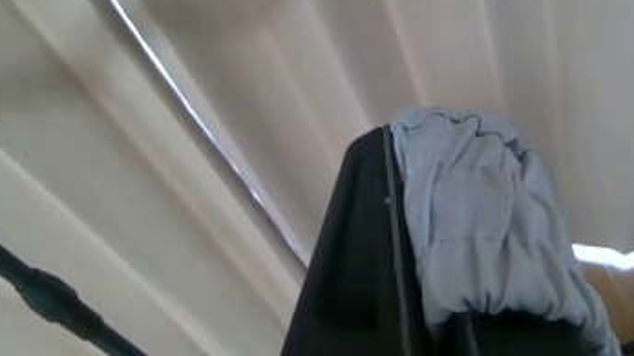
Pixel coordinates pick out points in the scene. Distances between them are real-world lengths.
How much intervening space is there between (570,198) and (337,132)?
1.593 feet

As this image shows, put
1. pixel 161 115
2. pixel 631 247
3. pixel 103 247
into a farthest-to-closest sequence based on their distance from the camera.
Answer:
pixel 631 247 → pixel 103 247 → pixel 161 115

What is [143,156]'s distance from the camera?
85.0 cm

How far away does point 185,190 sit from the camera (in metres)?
0.91

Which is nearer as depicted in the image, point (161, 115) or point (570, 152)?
point (161, 115)

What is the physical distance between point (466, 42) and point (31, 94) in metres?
0.52

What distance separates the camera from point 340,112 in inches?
31.08

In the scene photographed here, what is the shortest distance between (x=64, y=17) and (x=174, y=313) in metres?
0.55

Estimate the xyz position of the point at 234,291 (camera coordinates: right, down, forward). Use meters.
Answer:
(-0.149, 0.204, 1.099)

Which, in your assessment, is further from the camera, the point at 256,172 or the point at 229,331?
the point at 229,331

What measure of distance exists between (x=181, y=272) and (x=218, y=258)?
6.7cm

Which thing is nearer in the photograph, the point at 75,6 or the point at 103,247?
the point at 75,6

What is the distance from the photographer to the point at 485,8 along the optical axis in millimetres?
672

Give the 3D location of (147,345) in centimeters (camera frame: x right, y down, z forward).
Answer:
(-32.6, 32.2, 117.7)

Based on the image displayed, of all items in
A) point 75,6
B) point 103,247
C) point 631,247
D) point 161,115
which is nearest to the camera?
point 75,6

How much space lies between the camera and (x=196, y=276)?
102.3 centimetres

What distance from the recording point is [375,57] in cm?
74.3

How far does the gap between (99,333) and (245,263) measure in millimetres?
493

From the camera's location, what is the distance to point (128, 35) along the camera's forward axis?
0.65m

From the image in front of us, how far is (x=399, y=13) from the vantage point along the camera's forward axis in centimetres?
72.4

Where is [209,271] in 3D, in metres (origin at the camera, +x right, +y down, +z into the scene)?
(-0.183, 0.157, 1.035)

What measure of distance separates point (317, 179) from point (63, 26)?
39.8 cm

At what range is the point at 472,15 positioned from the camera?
689 mm
